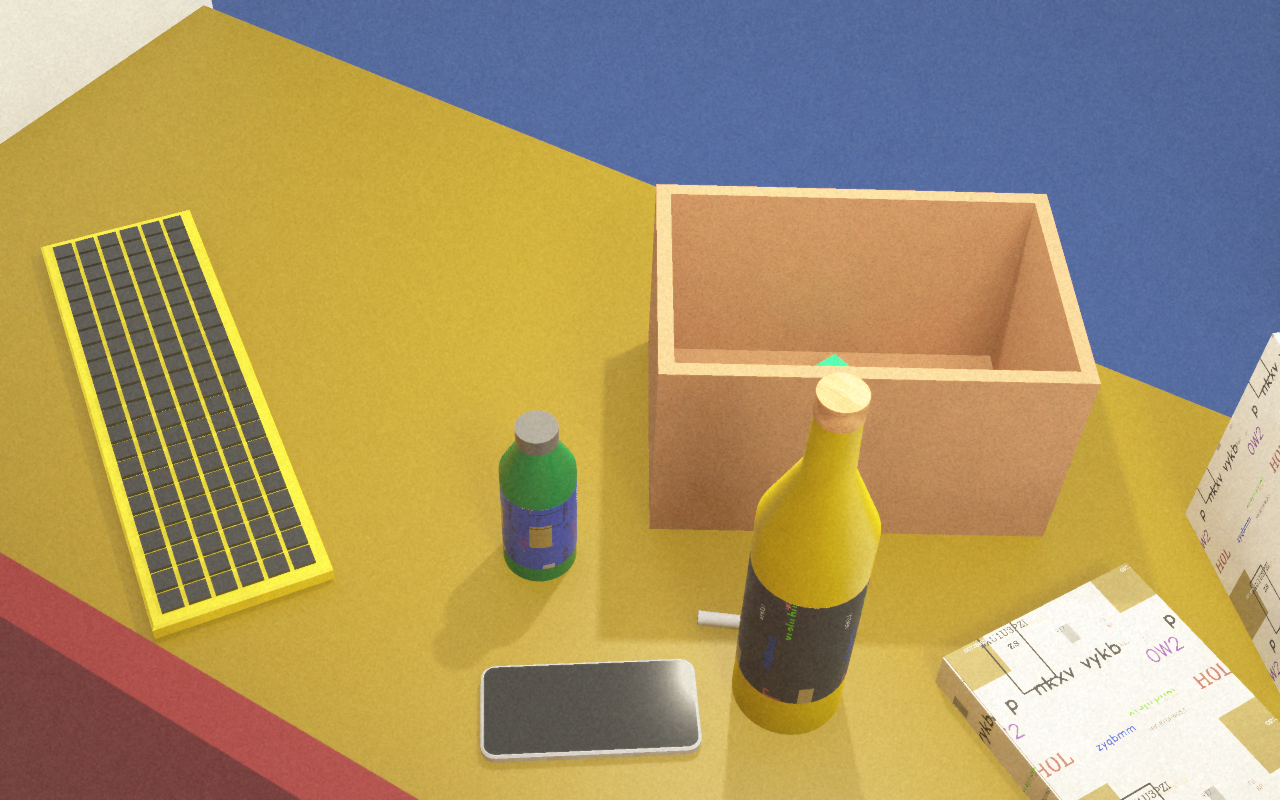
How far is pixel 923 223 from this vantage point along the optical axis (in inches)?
45.39

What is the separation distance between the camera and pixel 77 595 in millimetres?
1071

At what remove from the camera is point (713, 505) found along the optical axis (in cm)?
110.7

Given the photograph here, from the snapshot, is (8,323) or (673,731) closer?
(673,731)

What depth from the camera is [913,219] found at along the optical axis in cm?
115.0

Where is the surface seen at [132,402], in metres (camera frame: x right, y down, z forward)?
(-0.400, 0.002, 1.175)

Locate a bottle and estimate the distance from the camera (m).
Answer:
(808, 572), 0.878 m

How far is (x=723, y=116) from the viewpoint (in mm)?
2664

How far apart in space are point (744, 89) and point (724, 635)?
1816 mm

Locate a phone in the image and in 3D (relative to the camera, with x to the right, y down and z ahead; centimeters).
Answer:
[589, 710], at (-3.4, 21.1, 101.1)

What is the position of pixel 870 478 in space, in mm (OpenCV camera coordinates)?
(168, 57, 1084)

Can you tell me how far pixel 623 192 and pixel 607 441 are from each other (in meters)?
0.309

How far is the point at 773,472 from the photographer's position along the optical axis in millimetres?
1079

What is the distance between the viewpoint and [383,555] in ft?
3.621

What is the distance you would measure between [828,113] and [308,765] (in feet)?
7.613

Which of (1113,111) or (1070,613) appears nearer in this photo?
(1070,613)

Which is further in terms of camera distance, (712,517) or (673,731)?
(712,517)

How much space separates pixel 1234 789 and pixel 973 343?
428 mm

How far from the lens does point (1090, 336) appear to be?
7.589 ft
